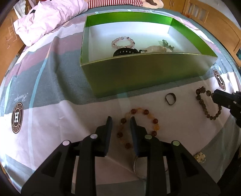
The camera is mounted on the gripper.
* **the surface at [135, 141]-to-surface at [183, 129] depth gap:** 4 centimeters
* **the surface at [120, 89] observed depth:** 13 centimeters
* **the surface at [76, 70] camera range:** 17 centimeters
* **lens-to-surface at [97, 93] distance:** 13 centimeters
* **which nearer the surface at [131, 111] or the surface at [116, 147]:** the surface at [116, 147]
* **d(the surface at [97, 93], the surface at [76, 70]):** 8 centimeters
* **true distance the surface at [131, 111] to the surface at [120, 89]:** 3 centimeters
